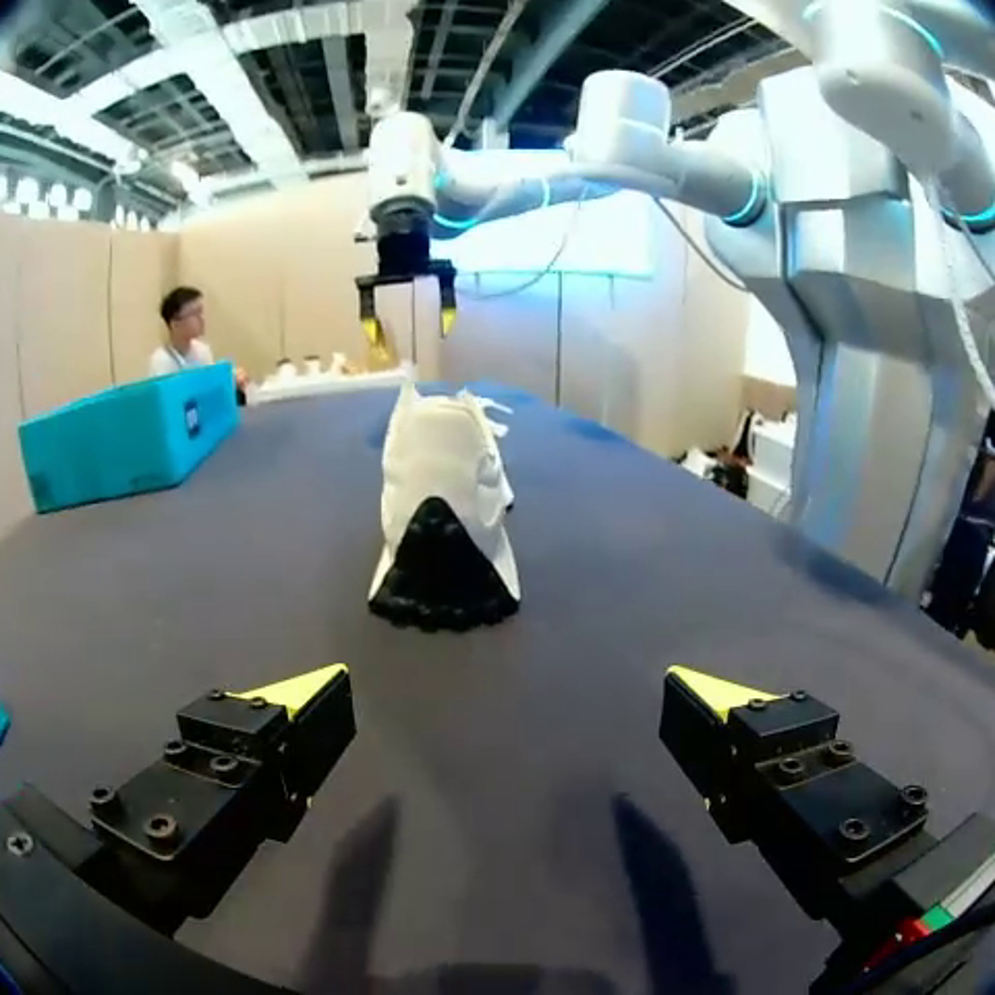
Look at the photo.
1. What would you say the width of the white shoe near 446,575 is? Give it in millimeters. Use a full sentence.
From the image, the width of the white shoe near 446,575 is estimated at 67 millimeters.
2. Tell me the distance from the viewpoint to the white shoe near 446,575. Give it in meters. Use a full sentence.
Seen from the camera, the white shoe near 446,575 lies at a depth of 0.231 meters.
